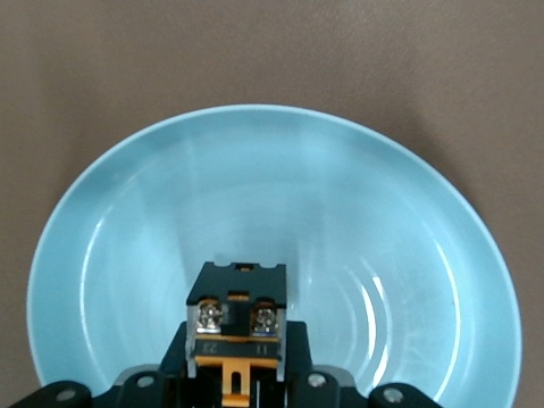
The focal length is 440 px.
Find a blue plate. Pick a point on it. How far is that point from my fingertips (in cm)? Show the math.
Where the fingertips would meet: at (241, 362), depth ≈ 16.4 cm
Blue plate: at (400, 288), depth ≈ 16.8 cm
Forward = object depth - fingertip depth = 16.8 - 16.4 = 0.4 cm
Right of the fingertips ≈ 6.0 cm
Down from the fingertips ≈ -2.7 cm
Distance = sqrt(forward^2 + right^2 + down^2) = sqrt(0.4^2 + 6.0^2 + (-2.7)^2) = 6.6 cm
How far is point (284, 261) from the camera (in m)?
0.172
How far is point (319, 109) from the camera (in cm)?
16.0
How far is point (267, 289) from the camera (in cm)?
12.9
